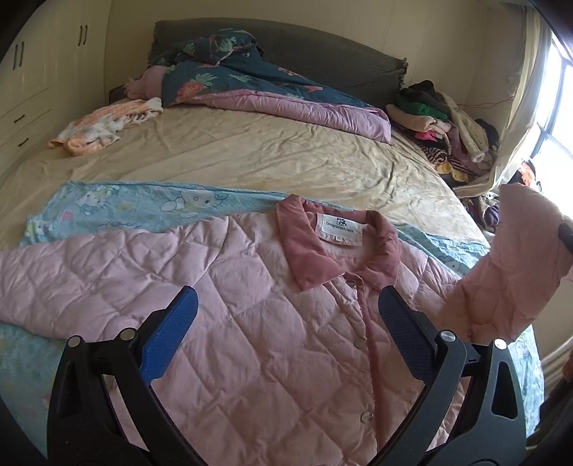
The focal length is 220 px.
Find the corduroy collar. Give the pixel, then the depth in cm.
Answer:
(311, 261), 31.2 cm

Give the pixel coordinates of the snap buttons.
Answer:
(366,417)

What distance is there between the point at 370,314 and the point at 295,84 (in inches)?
44.61

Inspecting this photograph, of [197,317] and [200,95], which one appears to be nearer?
[197,317]

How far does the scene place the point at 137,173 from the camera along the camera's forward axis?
430mm

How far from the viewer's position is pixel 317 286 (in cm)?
29.3

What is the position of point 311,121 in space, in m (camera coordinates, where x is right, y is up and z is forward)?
(0.116, 0.497, 0.942)

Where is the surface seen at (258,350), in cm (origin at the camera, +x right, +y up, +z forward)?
(-3.0, -13.4, 21.6)

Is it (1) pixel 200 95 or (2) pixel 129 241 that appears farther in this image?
(1) pixel 200 95

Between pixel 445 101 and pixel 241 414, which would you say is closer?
pixel 241 414

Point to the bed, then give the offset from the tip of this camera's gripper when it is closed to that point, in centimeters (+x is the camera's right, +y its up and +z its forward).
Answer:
(250, 154), offset (-10.0, 24.3, 46.4)

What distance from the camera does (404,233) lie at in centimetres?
45.3

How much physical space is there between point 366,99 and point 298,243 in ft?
5.57

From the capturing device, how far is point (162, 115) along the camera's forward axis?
771 mm

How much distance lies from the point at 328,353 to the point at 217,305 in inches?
5.65

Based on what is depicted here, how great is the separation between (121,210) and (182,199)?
0.13 metres

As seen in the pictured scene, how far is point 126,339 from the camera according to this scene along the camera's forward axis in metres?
0.06

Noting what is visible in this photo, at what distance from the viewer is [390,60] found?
1.32 meters

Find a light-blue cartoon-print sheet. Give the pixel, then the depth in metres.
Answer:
[143, 204], 0.360 metres

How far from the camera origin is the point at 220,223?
1.080 ft

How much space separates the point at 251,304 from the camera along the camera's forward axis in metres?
0.26
